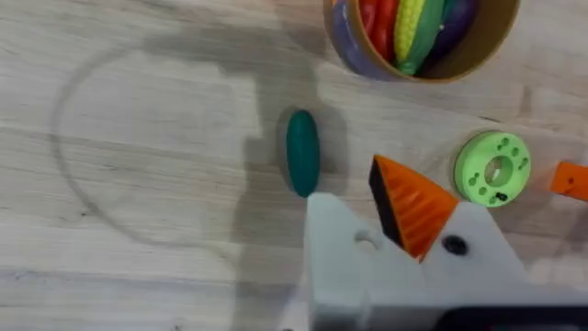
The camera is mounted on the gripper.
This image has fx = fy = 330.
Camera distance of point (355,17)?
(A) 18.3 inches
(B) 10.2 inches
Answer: B
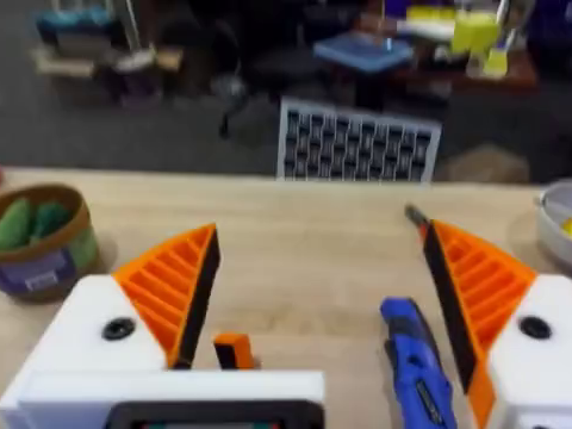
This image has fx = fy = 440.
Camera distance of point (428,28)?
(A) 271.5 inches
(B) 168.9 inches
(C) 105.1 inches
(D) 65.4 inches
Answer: D
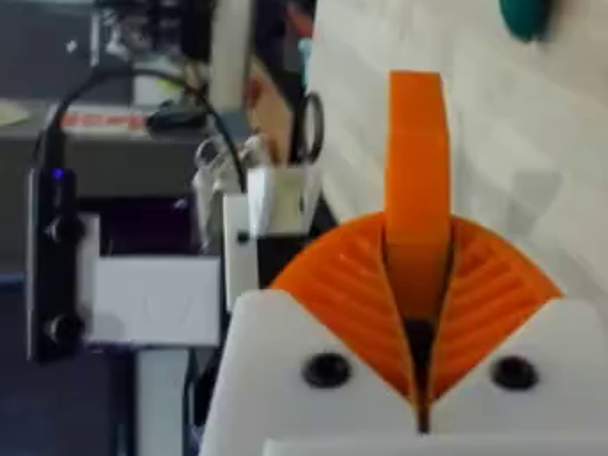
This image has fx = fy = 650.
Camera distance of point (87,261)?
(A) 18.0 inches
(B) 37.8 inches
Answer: A
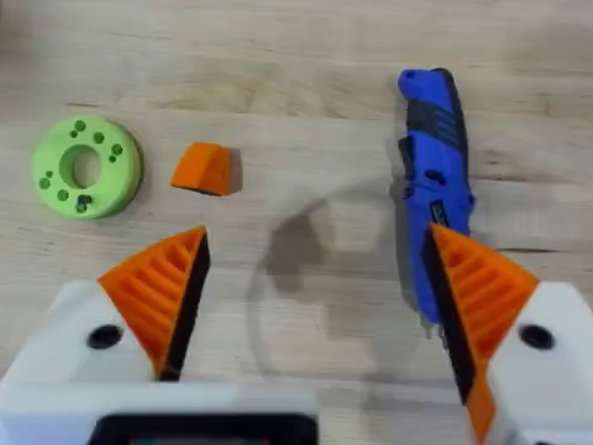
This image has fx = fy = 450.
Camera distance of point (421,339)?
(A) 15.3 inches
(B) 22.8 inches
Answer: A
